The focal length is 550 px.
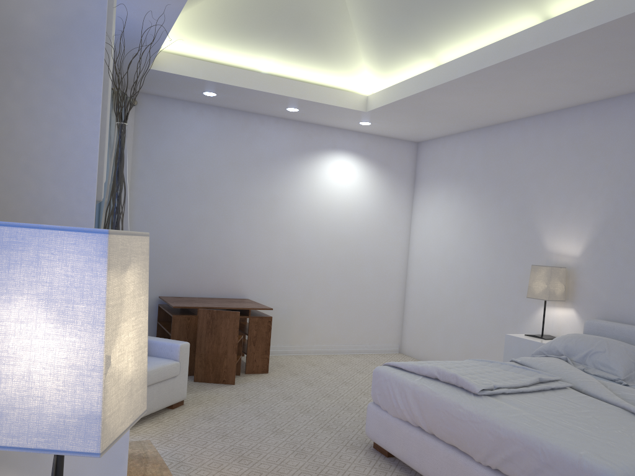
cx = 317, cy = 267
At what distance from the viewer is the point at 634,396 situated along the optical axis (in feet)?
9.23

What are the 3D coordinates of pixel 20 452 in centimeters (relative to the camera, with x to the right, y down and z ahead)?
(-65, 40, 119)

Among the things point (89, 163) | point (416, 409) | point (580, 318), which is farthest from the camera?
point (580, 318)

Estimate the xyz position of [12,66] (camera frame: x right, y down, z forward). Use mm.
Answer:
(-662, -436, 1191)

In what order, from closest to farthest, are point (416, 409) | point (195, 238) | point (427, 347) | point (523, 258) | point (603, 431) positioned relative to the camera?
point (603, 431) < point (416, 409) < point (523, 258) < point (195, 238) < point (427, 347)

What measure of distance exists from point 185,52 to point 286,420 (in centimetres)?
308

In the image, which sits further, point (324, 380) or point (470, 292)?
point (470, 292)

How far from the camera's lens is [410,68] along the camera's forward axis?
4.66 meters

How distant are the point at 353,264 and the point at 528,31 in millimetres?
3274

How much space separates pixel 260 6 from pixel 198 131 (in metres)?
1.47

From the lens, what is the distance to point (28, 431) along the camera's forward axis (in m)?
0.77

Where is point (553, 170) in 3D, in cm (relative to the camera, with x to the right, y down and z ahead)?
(200, -82, 465)

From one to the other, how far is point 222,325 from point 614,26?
3362 millimetres

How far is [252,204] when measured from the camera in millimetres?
5658

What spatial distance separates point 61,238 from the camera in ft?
2.51

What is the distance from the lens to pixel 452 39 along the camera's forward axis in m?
4.06

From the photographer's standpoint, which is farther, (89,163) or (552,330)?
(552,330)

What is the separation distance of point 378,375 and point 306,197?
3.03 metres

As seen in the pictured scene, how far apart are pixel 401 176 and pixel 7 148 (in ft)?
18.1

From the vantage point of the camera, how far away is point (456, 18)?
3.85m

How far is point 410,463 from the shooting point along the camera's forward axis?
9.57ft

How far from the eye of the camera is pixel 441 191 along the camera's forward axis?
6008 millimetres
